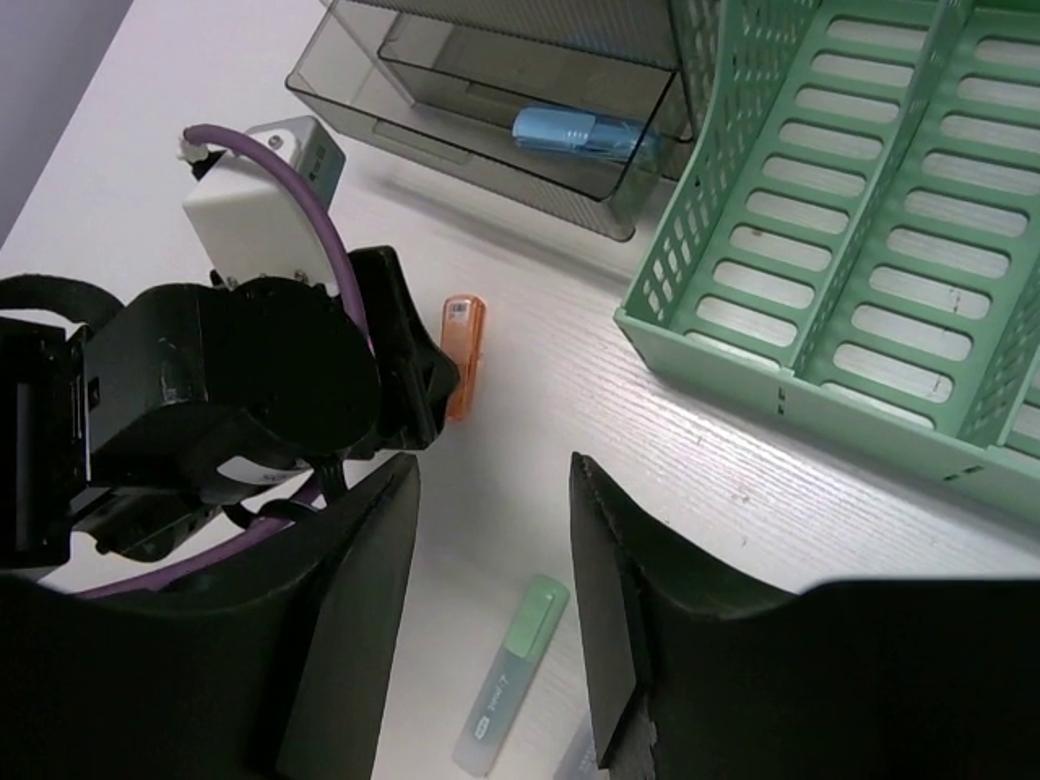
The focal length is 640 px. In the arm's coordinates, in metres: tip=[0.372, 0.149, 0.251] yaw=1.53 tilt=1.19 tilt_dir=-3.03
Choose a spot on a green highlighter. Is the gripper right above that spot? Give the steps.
Green highlighter: pixel (540, 613)
Spot straight below the gripper: (660, 536)
Error right in the picture ≈ -0.067 m
Error up in the picture ≈ -0.043 m
Picture right, in the arm's axes = (cos(yaw), sin(yaw)) = (cos(1.53), sin(1.53)) = (0.041, 0.999)
Picture up, in the arm's axes = (-sin(yaw), cos(yaw)) = (-0.999, 0.041)
Move = error right * picture right + error up * picture up = -0.067 * (0.041, 0.999) + (-0.043) * (-0.999, 0.041) = (0.040, -0.069) m
Goal = tip + move = (0.372, 0.149) + (0.040, -0.069) = (0.412, 0.080) m
Distance to move = sqrt(0.040^2 + (-0.069)^2) = 0.080 m
Lined up (within 0.02 m)? 0.080 >= 0.02, so no
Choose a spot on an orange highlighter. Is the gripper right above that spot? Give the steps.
Orange highlighter: pixel (463, 309)
Spot straight below the gripper: (660, 536)
Error right in the picture ≈ -0.117 m
Error up in the picture ≈ 0.148 m
Picture right, in the arm's axes = (cos(yaw), sin(yaw)) = (cos(1.53), sin(1.53)) = (0.041, 0.999)
Picture up, in the arm's axes = (-sin(yaw), cos(yaw)) = (-0.999, 0.041)
Move = error right * picture right + error up * picture up = -0.117 * (0.041, 0.999) + 0.148 * (-0.999, 0.041) = (-0.153, -0.111) m
Goal = tip + move = (0.372, 0.149) + (-0.153, -0.111) = (0.219, 0.038) m
Distance to move = sqrt((-0.153)^2 + (-0.111)^2) = 0.189 m
Lined up (within 0.02 m)? 0.189 >= 0.02, so no
